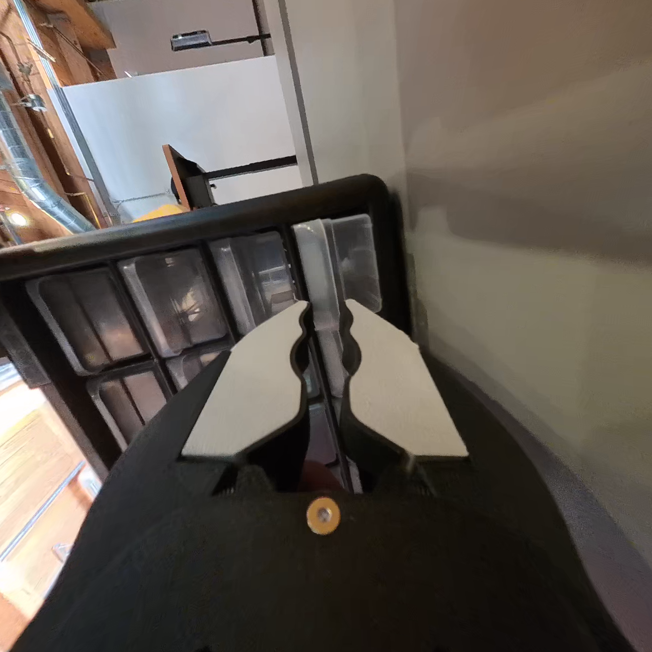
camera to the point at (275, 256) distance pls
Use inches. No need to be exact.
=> 6
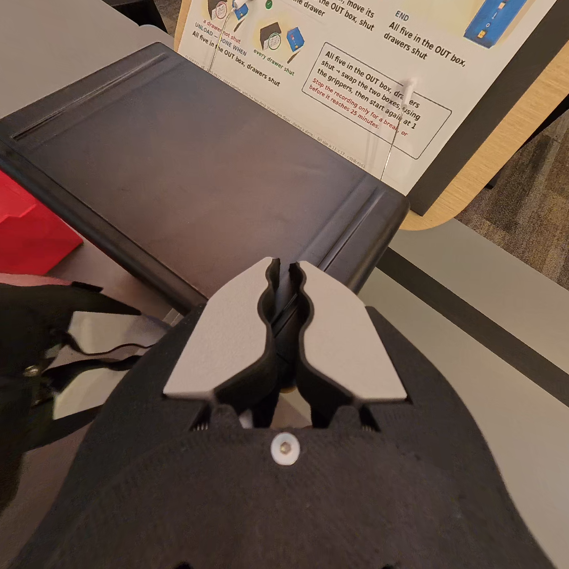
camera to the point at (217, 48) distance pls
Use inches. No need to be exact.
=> 9
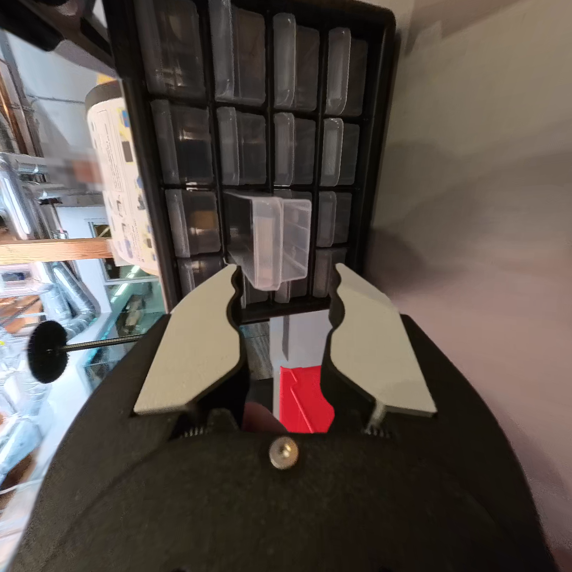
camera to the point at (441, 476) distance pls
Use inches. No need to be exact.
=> 2
